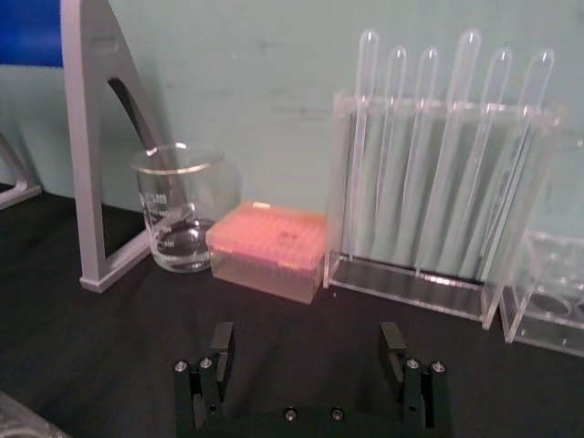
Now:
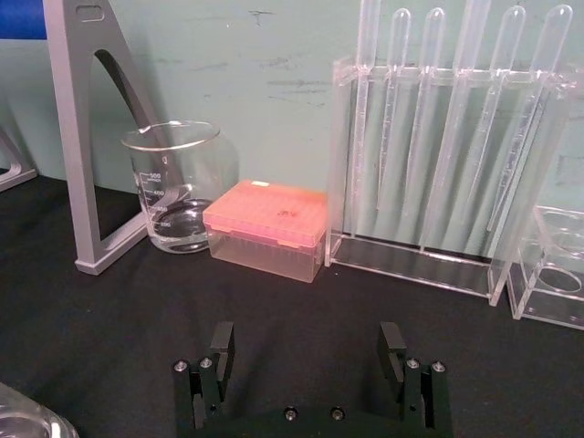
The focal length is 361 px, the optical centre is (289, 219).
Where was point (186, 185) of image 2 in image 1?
[189, 204]
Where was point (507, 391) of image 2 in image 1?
[499, 412]
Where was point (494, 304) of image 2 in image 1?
[487, 327]
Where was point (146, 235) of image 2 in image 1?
[149, 254]
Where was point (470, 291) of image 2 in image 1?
[464, 313]
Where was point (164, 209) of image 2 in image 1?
[168, 229]
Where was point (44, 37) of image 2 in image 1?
[60, 65]
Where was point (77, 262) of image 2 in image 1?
[81, 279]
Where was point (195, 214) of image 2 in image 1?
[198, 234]
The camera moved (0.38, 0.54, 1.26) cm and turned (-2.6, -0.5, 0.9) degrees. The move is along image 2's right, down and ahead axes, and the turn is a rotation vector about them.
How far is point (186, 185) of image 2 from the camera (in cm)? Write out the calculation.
In image 1: (189, 204)
Lens distortion: small
Without the rotation = (189, 204) rotated by (2.6, 0.5, -0.9) degrees = (192, 189)
Parallax in x = 192 - 186 = 6 px, too small to triangulate
Depth: about 34.1 cm
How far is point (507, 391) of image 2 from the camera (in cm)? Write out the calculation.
In image 1: (499, 412)
Lens distortion: small
Without the rotation = (499, 412) rotated by (2.6, 0.5, -0.9) degrees = (501, 389)
Parallax in x = 501 - 507 = -6 px, too small to triangulate
Depth: about 23.6 cm
